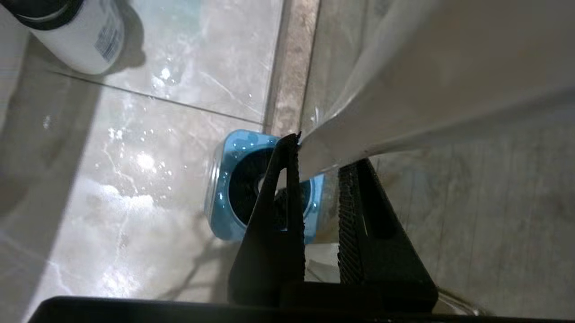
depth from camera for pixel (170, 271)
~0.399 m.
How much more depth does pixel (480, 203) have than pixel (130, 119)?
~0.190 m.
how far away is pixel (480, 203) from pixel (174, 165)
~0.579 m.
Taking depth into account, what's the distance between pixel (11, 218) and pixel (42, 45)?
~0.214 m.
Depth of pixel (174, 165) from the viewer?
~0.404 m.
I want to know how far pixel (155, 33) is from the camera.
~0.399 m.
